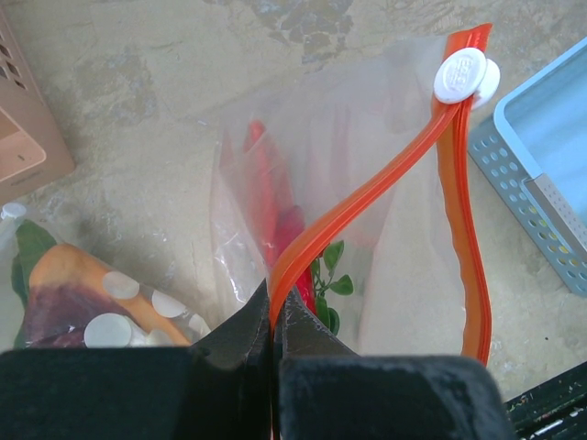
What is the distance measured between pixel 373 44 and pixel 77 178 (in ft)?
1.083

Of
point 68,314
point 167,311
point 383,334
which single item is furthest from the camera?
point 383,334

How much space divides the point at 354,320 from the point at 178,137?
25.1 centimetres

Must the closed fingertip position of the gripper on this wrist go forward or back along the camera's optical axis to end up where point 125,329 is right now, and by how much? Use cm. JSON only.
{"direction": "forward", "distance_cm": 11.1}

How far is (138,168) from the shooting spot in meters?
0.356

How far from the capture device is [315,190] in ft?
1.158

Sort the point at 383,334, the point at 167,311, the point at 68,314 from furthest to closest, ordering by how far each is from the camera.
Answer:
the point at 383,334, the point at 167,311, the point at 68,314

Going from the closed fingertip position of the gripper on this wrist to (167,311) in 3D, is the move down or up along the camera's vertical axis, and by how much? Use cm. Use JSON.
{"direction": "down", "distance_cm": 4.8}

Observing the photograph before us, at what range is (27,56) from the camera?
1.188 feet

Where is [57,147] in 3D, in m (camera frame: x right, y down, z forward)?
(-0.229, -0.073, 0.336)

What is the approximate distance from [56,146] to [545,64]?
0.495 meters

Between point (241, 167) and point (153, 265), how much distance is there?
130mm

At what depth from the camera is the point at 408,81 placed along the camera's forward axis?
0.362m

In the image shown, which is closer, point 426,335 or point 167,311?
point 167,311

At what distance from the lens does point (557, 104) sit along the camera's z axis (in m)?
0.359

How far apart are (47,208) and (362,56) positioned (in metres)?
0.354

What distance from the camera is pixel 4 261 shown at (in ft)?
0.869

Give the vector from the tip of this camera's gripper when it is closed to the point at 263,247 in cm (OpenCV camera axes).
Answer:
(-2.5, -0.2, 19.7)

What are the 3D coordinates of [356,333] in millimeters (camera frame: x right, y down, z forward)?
(56, 106, 345)

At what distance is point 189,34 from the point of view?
14.37 inches

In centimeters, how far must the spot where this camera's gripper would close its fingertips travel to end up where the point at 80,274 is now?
20.1

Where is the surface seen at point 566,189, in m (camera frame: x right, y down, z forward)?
(0.268, -0.034, 0.353)

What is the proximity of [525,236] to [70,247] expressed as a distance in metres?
0.414

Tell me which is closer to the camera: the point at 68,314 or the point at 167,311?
the point at 68,314

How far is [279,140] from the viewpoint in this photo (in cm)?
35.7

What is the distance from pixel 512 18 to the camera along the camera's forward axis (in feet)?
1.206
